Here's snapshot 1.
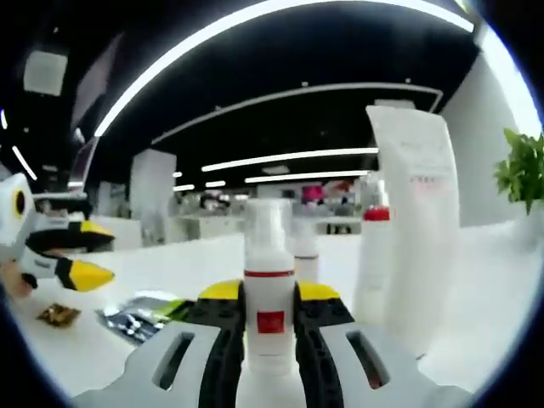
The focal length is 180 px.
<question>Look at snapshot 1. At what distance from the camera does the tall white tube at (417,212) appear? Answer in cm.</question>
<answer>about 6.3 cm</answer>
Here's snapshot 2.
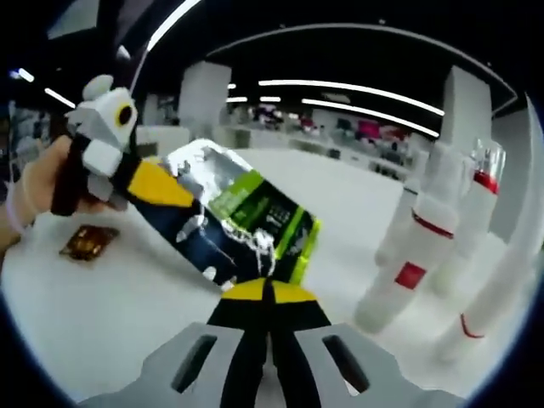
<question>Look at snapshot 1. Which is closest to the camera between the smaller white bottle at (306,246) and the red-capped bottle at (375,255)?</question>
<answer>the red-capped bottle</answer>
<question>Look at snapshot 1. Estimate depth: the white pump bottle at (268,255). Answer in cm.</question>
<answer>about 9.5 cm</answer>
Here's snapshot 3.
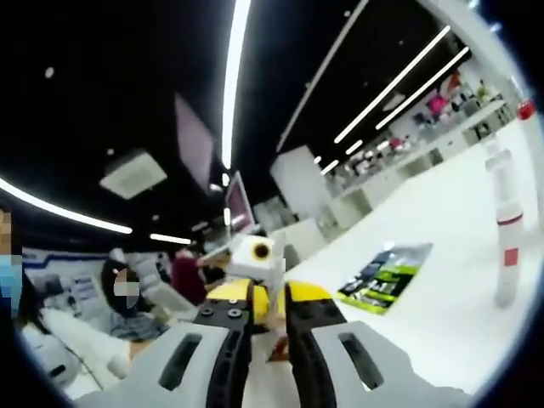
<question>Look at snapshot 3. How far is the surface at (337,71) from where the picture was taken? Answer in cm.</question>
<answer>about 254.2 cm</answer>
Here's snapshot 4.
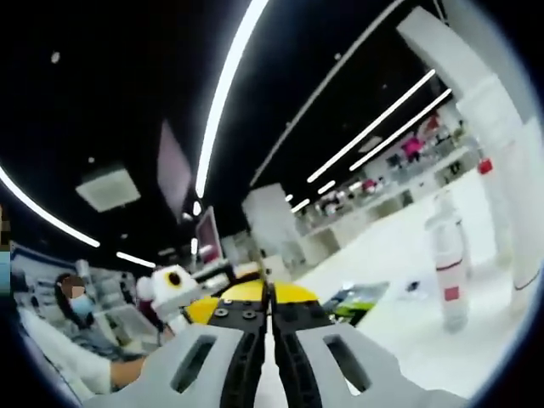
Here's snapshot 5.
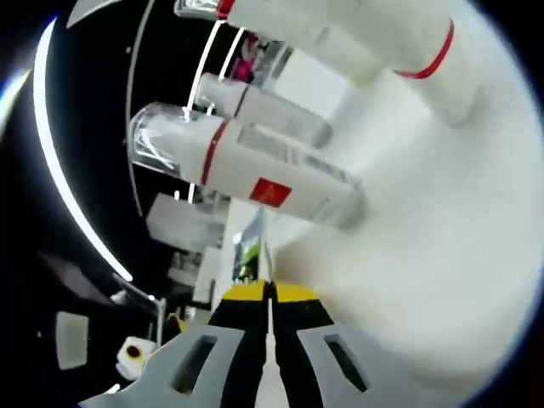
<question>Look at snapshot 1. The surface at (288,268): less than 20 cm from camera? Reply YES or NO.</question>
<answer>YES</answer>
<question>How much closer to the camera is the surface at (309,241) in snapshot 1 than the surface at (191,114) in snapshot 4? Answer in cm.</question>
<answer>191.8 cm</answer>
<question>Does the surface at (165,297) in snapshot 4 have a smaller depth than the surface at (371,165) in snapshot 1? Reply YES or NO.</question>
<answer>YES</answer>
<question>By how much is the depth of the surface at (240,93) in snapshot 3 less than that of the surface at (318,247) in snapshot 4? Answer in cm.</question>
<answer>97.4 cm</answer>
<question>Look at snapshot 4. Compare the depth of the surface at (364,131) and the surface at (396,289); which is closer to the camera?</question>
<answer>the surface at (396,289)</answer>
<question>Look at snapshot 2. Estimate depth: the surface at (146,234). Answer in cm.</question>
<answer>about 15.3 cm</answer>
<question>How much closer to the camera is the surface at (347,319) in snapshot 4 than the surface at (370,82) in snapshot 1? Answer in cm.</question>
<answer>160.7 cm</answer>
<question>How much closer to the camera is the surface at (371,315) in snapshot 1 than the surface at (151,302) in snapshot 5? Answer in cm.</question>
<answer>40.1 cm</answer>
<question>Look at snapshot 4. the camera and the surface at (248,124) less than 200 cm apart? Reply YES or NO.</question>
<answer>NO</answer>
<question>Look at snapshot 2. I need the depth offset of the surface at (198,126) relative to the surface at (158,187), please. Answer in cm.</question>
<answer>about 360.8 cm</answer>
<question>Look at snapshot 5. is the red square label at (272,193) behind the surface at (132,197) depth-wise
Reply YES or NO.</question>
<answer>NO</answer>
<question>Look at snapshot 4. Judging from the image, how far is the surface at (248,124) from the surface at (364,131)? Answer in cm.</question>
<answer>about 310.6 cm</answer>
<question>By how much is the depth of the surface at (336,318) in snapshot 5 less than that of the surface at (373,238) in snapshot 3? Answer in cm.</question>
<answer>34.1 cm</answer>
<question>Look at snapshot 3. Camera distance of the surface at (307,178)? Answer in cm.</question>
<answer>about 451.1 cm</answer>
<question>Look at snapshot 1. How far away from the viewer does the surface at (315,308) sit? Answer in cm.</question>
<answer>about 7.6 cm</answer>
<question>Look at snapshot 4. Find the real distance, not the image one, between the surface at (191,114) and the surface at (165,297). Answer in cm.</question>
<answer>about 251.8 cm</answer>
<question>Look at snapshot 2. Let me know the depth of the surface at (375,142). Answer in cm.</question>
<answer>about 385.4 cm</answer>
